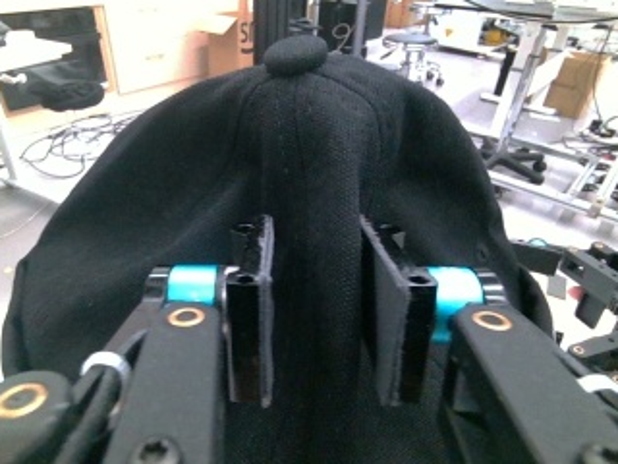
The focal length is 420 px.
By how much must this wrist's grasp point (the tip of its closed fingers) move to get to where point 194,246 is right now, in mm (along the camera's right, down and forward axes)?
(-44, -2, 46)

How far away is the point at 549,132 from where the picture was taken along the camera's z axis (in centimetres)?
283.0

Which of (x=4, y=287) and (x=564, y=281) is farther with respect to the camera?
(x=4, y=287)

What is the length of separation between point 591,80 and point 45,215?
342.8 cm

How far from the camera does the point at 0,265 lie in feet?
4.55

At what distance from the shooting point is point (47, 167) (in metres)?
1.98

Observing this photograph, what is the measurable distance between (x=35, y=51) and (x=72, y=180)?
0.74 m

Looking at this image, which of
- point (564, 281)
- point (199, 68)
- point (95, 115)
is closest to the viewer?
point (564, 281)

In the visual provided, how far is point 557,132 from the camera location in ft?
9.32

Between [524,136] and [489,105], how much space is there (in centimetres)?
72.6

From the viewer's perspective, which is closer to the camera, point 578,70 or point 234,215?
point 234,215

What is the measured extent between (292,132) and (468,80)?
13.690ft

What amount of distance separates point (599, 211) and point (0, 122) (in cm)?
254.7

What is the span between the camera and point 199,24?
281.4 centimetres

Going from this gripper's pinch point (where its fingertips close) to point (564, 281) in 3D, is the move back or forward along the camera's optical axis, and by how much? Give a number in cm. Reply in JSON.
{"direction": "forward", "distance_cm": 23.3}

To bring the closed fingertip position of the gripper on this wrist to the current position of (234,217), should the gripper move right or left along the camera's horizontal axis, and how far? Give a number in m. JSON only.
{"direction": "left", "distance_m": 0.028}

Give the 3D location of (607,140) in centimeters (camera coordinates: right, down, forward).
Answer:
(179.0, -55.4, 267.8)

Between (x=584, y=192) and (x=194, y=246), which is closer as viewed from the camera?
(x=194, y=246)

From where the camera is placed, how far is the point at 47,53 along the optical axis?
4.200 ft

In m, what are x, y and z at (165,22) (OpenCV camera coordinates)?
(-0.942, -1.371, 2.657)

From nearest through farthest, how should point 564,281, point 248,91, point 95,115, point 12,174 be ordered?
point 248,91, point 564,281, point 12,174, point 95,115

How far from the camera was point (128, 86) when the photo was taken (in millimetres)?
2625

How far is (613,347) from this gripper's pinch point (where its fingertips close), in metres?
0.24

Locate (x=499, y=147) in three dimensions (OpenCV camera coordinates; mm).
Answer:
(1007, -448, 2323)

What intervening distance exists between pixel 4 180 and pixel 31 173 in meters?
0.18

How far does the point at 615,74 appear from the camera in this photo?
3108mm

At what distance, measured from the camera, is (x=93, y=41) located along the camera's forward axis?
7.736ft
